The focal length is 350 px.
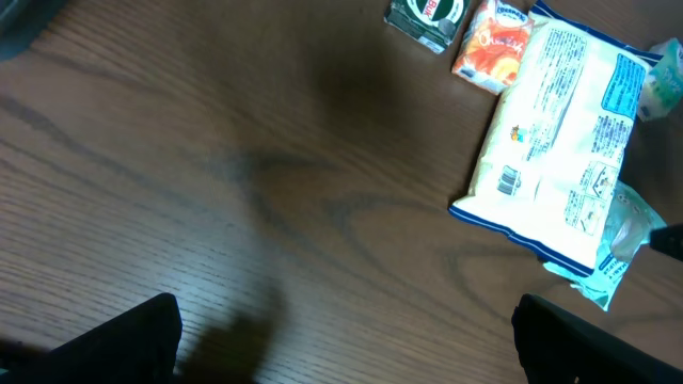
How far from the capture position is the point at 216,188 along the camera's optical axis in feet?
0.896

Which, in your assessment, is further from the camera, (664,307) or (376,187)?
(664,307)

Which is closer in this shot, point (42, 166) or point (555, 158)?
point (42, 166)

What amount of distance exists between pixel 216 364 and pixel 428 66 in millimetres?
311

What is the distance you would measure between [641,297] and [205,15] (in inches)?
19.79

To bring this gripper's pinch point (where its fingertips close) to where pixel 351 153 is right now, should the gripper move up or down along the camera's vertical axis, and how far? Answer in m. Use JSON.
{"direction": "up", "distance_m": 0.068}

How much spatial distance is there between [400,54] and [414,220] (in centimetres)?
15.1

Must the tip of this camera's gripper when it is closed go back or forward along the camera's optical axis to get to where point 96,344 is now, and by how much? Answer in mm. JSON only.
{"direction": "back", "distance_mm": 27}

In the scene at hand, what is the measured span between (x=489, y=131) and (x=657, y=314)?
277mm

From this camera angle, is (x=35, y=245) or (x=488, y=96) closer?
(x=35, y=245)

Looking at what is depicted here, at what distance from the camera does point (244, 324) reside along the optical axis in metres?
0.272

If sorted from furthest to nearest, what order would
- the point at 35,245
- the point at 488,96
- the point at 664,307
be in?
the point at 664,307 > the point at 488,96 > the point at 35,245

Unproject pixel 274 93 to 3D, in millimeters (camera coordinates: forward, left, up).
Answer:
(287, 58, 83)

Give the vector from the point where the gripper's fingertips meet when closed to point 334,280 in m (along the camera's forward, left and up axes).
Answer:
(0.195, 0.007, -0.039)

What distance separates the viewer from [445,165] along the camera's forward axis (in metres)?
0.318

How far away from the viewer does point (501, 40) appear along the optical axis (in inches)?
11.94

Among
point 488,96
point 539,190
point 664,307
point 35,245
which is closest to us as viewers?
point 35,245

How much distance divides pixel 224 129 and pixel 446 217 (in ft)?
0.676

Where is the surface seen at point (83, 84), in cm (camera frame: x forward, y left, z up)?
(25.6, 19.5, 8.1)

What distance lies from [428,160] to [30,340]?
33.3 cm

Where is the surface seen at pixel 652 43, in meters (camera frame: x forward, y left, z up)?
(0.385, -0.346, 0.168)

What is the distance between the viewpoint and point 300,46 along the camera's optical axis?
0.967ft

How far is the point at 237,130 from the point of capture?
0.916 feet

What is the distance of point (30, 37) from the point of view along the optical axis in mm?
247

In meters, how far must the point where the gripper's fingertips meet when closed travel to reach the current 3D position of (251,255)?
0.196

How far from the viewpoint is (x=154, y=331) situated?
0.282 feet

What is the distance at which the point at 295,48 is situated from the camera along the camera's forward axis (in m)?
0.294
